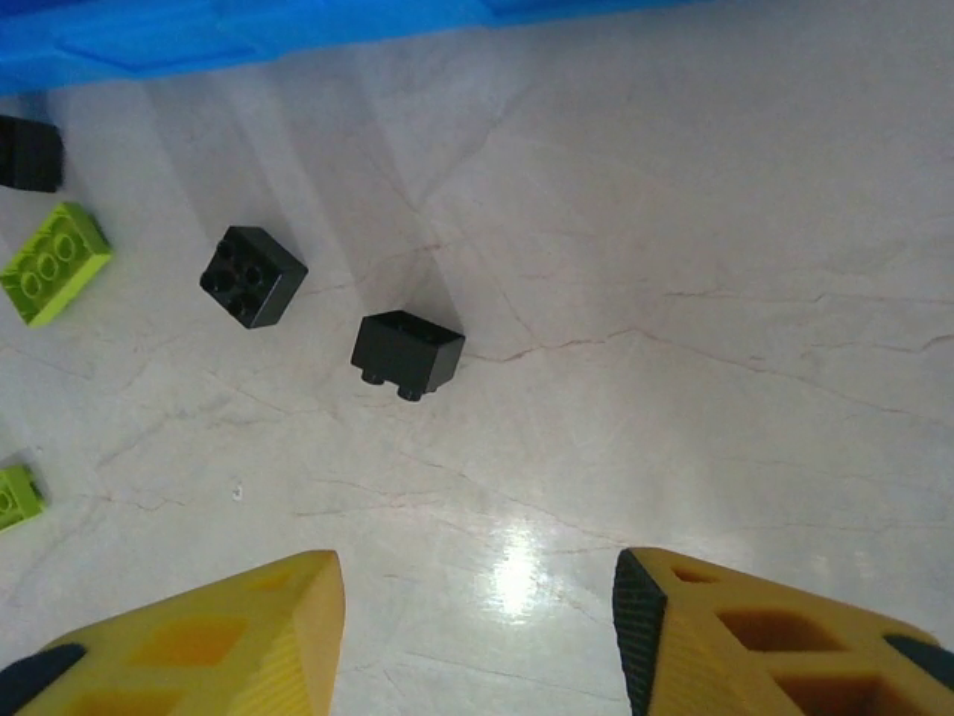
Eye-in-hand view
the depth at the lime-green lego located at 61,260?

Approx. 287 millimeters.

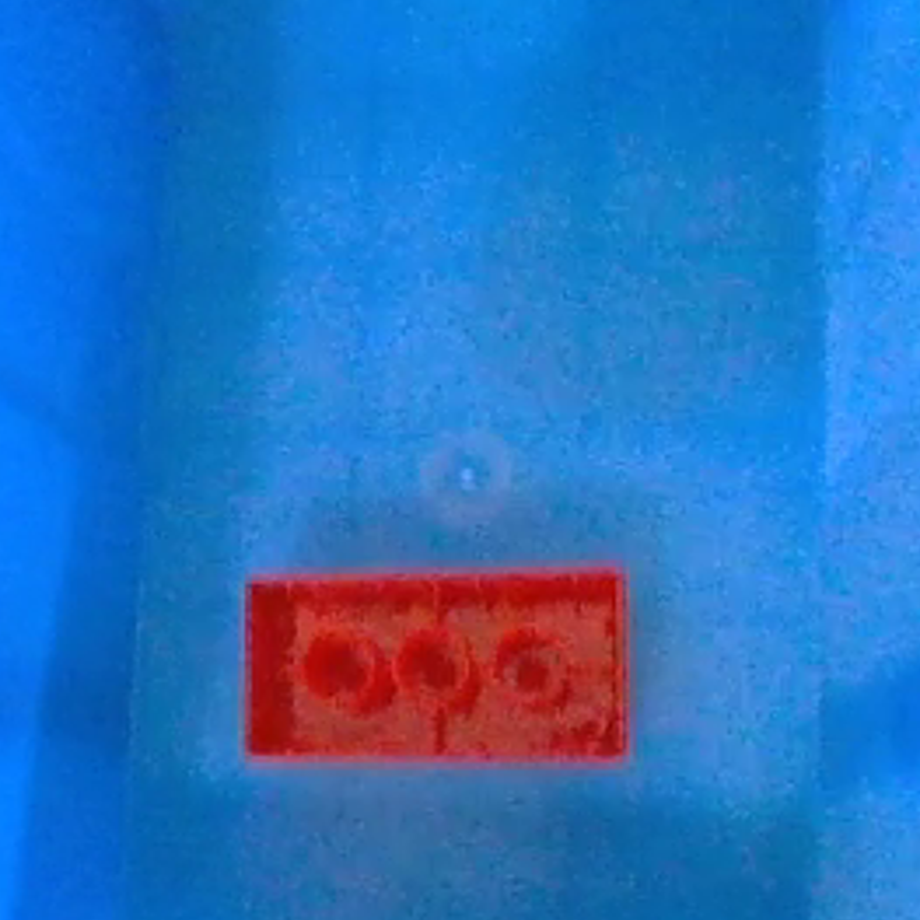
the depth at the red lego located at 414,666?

Approx. 233 millimeters.

